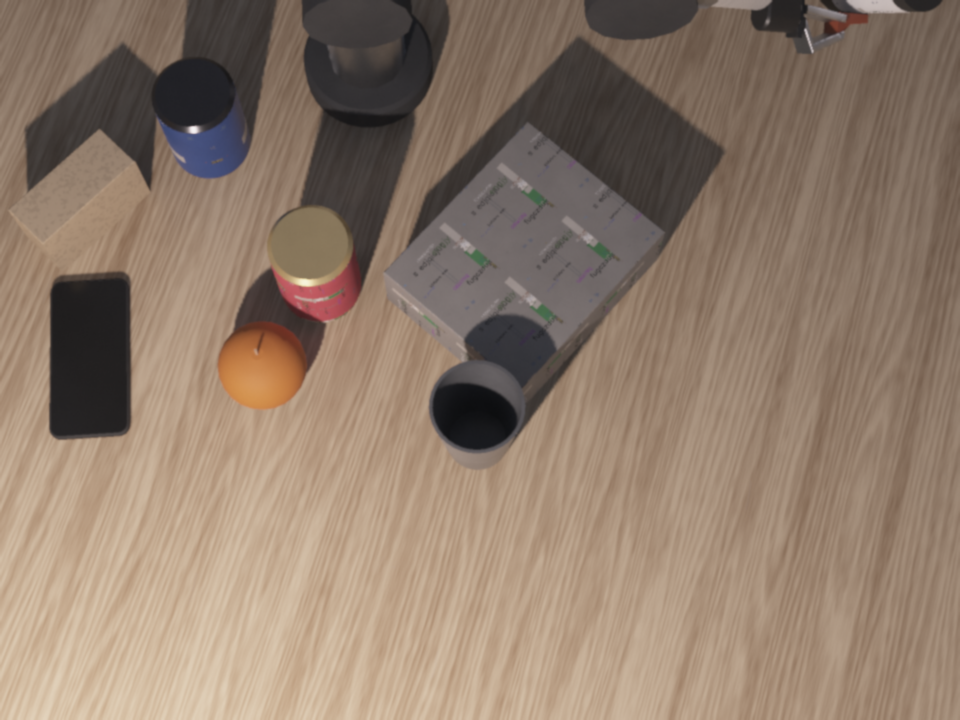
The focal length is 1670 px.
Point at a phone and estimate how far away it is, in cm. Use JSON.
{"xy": [89, 359], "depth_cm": 150.8}
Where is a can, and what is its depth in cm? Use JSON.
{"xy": [315, 263], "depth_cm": 142.5}
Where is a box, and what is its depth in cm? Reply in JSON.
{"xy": [524, 261], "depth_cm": 146.5}
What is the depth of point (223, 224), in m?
1.553
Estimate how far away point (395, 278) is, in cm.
146.0
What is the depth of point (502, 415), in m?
1.476
